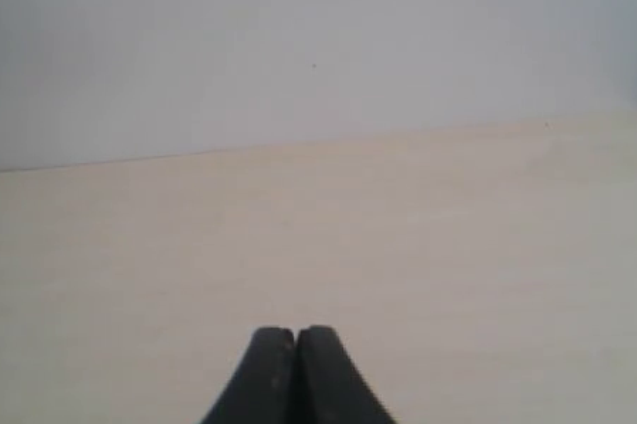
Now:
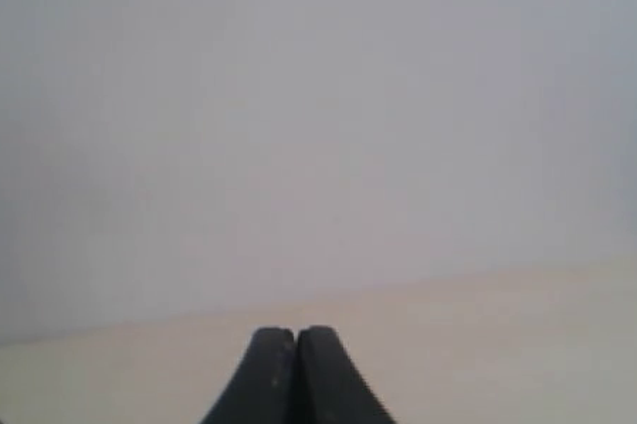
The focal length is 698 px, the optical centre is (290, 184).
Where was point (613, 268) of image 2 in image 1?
[593, 124]
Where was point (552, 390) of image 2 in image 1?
[519, 235]
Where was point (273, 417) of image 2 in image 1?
on the gripper
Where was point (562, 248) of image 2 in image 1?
[544, 102]
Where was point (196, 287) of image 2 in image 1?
[167, 123]
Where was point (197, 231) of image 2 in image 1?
[169, 65]
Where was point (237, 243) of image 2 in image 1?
[210, 79]
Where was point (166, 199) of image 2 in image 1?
[135, 27]
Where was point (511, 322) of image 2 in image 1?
[485, 171]
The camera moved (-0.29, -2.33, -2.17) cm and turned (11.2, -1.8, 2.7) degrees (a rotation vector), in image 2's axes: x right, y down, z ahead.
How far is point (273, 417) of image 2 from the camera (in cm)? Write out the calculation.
Same point in image 1: it moves with the camera, so can't triangulate
Depth ≈ 8.7 cm
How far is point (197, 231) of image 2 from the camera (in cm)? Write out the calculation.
Same point in image 1: (169, 65)
Lens distortion: small
With the camera's turn undone = (169, 65) rotated by (-11.2, 1.8, -2.7) degrees = (191, 208)
Parallax in y = 208 - 231 = -23 px
Pixels from centre = 208 - 184 = 24 px
Depth = (focal length × move down - pixels from centre × move ahead) / parallax = (698 × (-2.33) - 24 × (-2.17)) / (-23) = (-1626.34 - (-52.08)) / (-23) = -1574.26 / (-23) = 68.4 cm
